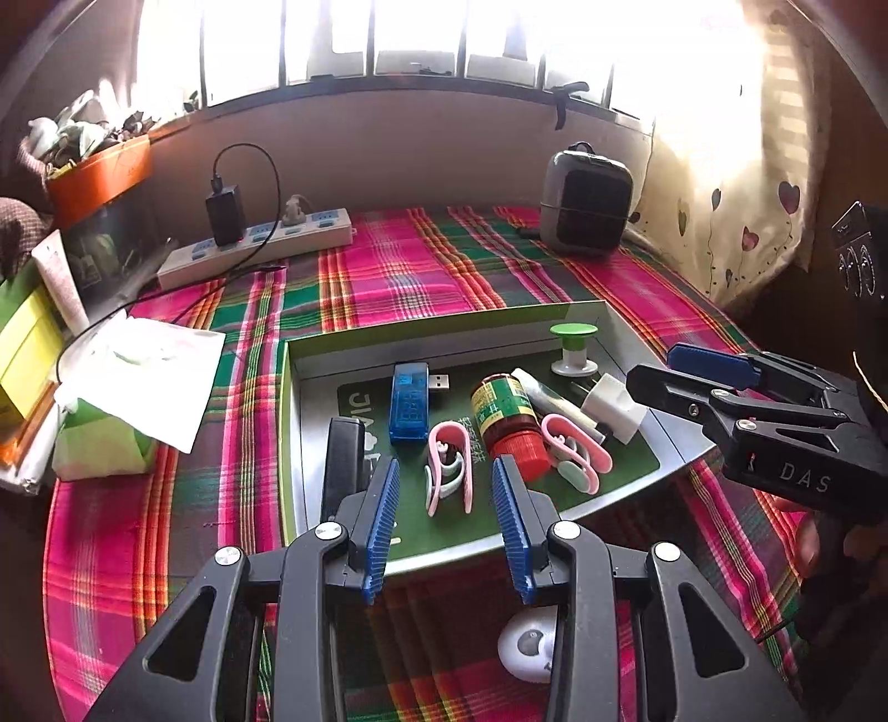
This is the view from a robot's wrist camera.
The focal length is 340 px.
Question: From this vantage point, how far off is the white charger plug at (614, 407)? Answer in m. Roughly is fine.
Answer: 0.19 m from the camera.

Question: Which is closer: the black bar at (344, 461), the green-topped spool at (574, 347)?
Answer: The closer one is the black bar.

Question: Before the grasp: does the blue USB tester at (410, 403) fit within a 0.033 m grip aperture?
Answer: Yes.

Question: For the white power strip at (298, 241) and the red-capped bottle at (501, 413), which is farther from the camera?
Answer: The white power strip, it's more distant.

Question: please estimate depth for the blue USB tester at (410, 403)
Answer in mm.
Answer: 195 mm, roughly.

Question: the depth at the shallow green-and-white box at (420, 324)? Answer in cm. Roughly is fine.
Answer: Around 22 cm.

